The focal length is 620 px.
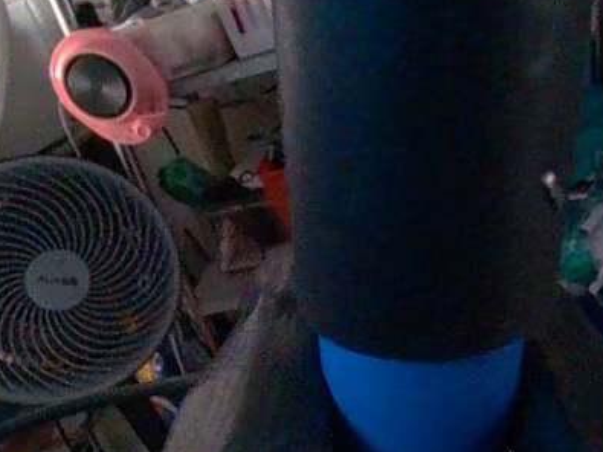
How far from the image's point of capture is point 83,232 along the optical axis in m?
0.749

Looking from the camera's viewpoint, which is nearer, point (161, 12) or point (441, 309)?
point (441, 309)

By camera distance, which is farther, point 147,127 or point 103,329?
point 147,127

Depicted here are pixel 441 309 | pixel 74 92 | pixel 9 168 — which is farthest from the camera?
pixel 74 92

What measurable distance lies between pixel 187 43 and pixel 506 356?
0.889 meters

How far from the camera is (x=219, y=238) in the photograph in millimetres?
1246

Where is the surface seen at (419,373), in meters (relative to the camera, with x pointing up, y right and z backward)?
(-0.014, 0.011, -0.056)

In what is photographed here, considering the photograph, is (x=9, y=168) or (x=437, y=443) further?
(x=9, y=168)

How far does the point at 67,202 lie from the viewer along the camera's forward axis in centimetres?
74.2

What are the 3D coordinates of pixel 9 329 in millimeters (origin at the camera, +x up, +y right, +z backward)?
(-118, -331, -727)

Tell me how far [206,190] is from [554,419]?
3.592ft

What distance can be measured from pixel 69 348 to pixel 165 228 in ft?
0.581

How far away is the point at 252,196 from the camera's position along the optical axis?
109.9 cm

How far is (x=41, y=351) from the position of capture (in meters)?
0.729

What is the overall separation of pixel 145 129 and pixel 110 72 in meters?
0.092

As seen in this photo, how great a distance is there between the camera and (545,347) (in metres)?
0.065

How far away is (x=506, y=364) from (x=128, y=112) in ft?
2.876

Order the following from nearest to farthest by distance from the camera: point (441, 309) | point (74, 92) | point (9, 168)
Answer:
point (441, 309) < point (9, 168) < point (74, 92)

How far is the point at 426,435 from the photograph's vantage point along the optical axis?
2.33 inches

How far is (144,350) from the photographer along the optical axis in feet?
2.441

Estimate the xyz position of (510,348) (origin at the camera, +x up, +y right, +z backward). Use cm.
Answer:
(-1.2, 2.1, -5.8)

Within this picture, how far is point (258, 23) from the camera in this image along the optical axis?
0.858 meters

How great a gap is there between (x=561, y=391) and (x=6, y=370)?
2.494ft
